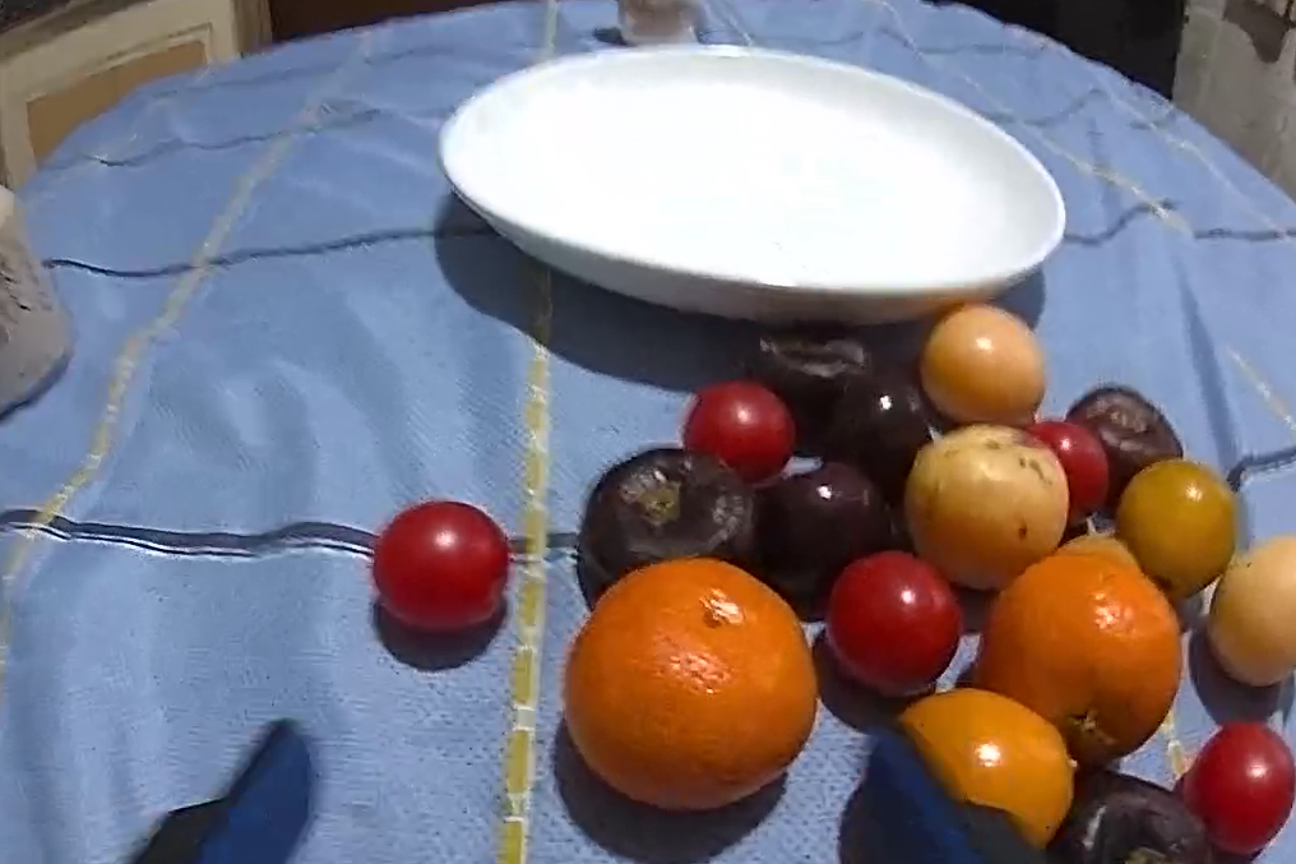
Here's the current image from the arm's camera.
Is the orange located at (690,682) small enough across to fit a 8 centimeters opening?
yes
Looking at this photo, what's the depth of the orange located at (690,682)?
12.6 centimeters, roughly.
